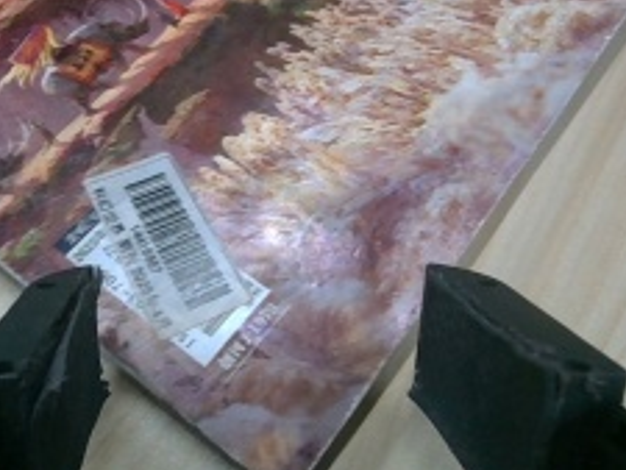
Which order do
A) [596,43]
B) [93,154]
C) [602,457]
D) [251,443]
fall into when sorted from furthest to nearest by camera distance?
1. [596,43]
2. [93,154]
3. [251,443]
4. [602,457]

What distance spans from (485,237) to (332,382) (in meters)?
0.048

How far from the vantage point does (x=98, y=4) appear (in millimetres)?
150

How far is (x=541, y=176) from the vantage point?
0.485 ft

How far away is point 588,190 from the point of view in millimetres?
150

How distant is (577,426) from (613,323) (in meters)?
0.071

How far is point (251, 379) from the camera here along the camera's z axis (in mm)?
110

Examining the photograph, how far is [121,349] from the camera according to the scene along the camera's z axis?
0.109 metres

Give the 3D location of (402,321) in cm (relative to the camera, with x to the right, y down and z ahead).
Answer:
(1.7, 1.7, 12.4)

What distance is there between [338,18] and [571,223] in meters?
0.074

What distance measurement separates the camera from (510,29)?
165mm

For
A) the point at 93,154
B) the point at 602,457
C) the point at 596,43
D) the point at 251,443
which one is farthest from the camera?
the point at 596,43

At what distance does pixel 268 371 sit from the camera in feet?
0.366

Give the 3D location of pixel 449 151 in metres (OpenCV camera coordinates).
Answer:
(0.030, -0.018, 0.143)

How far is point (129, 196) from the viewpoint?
12.2cm

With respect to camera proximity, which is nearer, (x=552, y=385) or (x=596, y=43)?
(x=552, y=385)

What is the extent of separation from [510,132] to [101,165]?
0.094 m

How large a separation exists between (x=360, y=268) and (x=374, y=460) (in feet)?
0.122

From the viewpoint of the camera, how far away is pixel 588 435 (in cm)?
7.0

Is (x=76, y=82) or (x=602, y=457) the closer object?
(x=602, y=457)

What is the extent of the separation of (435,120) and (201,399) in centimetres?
8.3

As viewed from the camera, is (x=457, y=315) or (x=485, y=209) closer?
(x=457, y=315)

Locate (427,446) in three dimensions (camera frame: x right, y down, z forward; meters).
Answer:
(0.020, 0.039, 0.113)
